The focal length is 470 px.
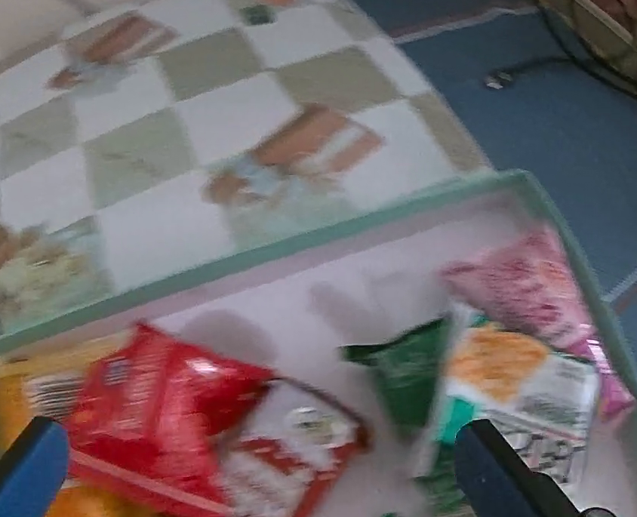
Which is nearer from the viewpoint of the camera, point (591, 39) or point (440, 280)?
point (440, 280)

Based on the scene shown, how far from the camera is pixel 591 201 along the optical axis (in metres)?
0.25

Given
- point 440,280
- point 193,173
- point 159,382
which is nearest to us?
point 159,382

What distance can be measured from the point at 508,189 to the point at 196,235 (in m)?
0.16

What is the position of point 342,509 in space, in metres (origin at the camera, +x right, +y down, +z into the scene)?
(0.013, 0.105, 0.175)

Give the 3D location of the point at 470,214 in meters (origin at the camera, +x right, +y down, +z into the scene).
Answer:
(0.080, -0.023, 0.235)

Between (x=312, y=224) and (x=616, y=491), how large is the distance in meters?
0.21

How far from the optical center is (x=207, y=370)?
0.17 metres

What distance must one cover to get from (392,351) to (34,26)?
0.39 metres

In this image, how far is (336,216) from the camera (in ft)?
0.79

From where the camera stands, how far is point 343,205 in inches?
9.58

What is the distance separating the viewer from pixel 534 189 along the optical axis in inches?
8.49

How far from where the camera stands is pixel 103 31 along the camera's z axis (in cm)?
31.1

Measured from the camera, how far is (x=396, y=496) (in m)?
0.18

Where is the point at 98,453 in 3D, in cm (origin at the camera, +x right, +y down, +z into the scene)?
(-7.6, 6.8, 13.9)

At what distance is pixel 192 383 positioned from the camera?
160 millimetres

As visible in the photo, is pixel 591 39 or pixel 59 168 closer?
pixel 59 168

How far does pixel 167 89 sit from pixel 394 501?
0.901ft

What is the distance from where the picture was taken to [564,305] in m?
0.18

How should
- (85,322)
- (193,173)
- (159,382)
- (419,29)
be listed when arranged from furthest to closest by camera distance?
(419,29) → (193,173) → (85,322) → (159,382)

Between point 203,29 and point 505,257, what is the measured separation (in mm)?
264

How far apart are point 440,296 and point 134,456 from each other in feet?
0.50

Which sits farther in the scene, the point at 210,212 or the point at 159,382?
the point at 210,212
